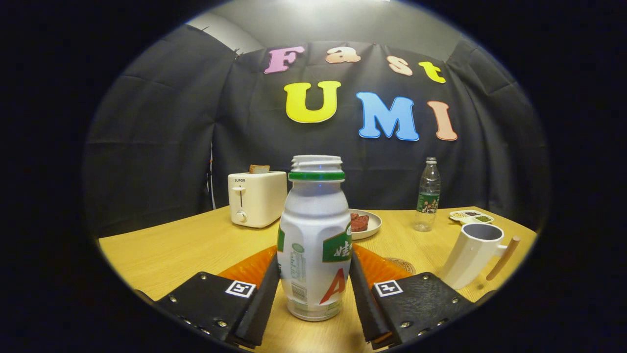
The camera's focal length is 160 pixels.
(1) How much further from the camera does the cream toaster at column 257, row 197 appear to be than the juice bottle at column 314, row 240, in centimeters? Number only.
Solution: 27
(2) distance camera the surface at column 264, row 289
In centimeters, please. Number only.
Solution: 7
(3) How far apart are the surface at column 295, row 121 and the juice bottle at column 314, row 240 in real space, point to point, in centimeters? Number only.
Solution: 77
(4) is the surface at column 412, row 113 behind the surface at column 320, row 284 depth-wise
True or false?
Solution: true
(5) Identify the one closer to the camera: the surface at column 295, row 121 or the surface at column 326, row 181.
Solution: surface at column 326, row 181
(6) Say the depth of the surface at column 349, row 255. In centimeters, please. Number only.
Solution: 10
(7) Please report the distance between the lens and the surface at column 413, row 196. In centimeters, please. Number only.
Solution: 69
